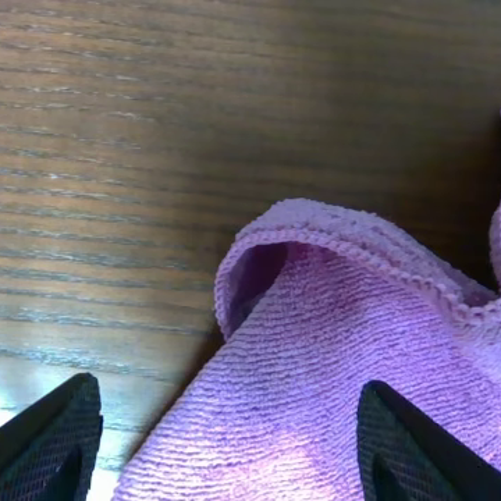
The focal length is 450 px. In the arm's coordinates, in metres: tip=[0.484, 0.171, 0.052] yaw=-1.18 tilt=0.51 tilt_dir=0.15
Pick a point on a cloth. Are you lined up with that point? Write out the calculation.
Cloth: at (400, 350)
Spot straight below the gripper: (208, 367)
Error right in the image ≈ 0.065 m
Error up in the image ≈ 0.003 m
Image right, in the arm's axes = (cos(yaw), sin(yaw)) = (cos(-1.18), sin(-1.18)) = (0.381, -0.925)
Image up, in the arm's axes = (-sin(yaw), cos(yaw)) = (0.925, 0.381)
Move = error right · image right + error up · image up = 0.065 · (0.381, -0.925) + 0.003 · (0.925, 0.381) = (0.028, -0.059) m
Goal = tip + move = (0.484, 0.171) + (0.028, -0.059) = (0.512, 0.112) m
Distance to move = √(0.028² + (-0.059)²) = 0.065 m
Lined up (within 0.02 m)? 0.065 ≥ 0.02, so no
